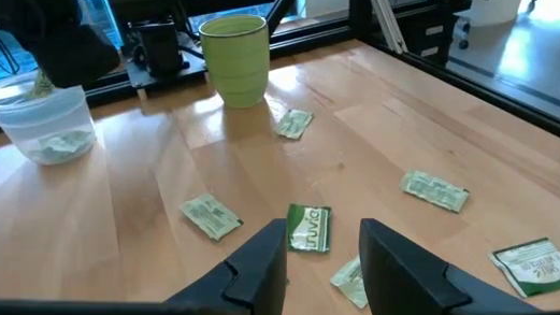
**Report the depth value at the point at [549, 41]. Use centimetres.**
about 278.1 centimetres

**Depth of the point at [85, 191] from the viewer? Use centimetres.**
about 37.4 centimetres

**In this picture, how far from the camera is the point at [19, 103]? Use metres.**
about 0.362 metres

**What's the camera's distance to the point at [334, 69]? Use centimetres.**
about 58.0 centimetres

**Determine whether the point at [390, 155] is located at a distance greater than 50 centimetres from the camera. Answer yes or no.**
no

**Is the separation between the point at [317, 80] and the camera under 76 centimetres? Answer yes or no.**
yes

